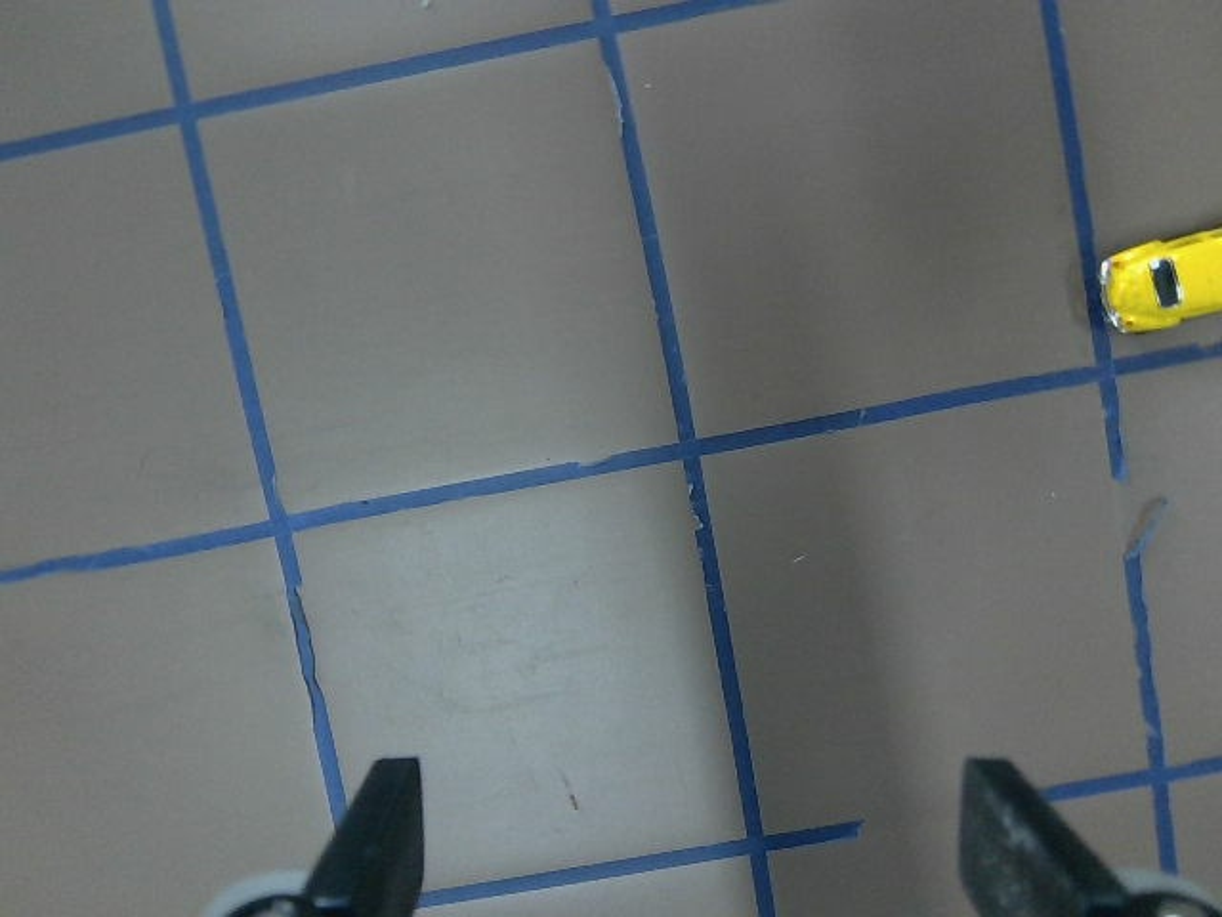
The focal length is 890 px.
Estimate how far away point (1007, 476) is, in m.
0.508
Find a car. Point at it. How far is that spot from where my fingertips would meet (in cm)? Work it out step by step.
Where the fingertips would meet: at (684, 779), depth: about 16.0 cm
Car: at (1156, 285), depth: about 46.9 cm
Forward = object depth - fingertip depth = 46.9 - 16.0 = 30.9 cm
Right of the fingertips: about 27.4 cm
Down from the fingertips: about -15.1 cm
Total distance = sqrt(forward^2 + right^2 + down^2) = sqrt(30.9^2 + 27.4^2 + (-15.1)^2) = 44.0 cm
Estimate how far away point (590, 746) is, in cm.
52.2
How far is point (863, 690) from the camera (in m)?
0.519
